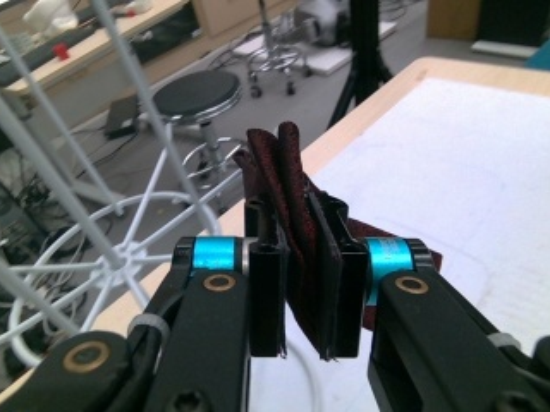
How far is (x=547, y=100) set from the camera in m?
0.541

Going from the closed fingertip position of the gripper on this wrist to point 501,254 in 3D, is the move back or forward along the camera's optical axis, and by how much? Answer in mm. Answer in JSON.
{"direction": "forward", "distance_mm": 261}

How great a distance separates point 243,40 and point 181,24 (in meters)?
0.467

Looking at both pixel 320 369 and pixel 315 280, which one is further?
pixel 320 369

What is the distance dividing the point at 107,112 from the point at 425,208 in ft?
7.710

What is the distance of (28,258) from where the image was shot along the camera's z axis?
4.666 feet

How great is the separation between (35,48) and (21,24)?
0.295 metres

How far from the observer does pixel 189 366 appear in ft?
0.169

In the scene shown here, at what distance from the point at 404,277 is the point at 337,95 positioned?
1984mm

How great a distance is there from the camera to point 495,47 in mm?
1973

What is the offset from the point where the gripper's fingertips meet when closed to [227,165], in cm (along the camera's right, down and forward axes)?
(-20.5, -17.6, 144.4)

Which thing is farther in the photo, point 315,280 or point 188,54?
point 188,54

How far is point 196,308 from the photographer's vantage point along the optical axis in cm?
6.3

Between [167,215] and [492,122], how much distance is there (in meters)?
1.305

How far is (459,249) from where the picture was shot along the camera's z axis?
38.6 centimetres

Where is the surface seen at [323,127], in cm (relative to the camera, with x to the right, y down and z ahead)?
(22.6, -36.4, 174.9)

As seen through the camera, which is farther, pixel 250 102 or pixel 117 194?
pixel 250 102

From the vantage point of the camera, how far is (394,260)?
0.278ft

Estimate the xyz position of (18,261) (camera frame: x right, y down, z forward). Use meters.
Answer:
(-1.008, 0.220, 1.398)

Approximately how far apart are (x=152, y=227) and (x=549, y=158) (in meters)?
1.378

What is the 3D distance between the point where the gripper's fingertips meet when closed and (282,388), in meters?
0.252

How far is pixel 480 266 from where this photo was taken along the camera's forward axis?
0.367 m

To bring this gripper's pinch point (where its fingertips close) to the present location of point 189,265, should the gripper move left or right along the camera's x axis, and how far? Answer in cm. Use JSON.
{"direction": "left", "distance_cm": 2.4}

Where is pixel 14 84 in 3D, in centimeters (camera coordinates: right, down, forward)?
(-79.3, -36.9, 108.1)

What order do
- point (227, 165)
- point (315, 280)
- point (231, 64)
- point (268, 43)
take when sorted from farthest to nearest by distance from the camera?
point (231, 64)
point (268, 43)
point (227, 165)
point (315, 280)

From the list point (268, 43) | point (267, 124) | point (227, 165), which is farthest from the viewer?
point (268, 43)

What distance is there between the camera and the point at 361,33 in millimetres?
1368
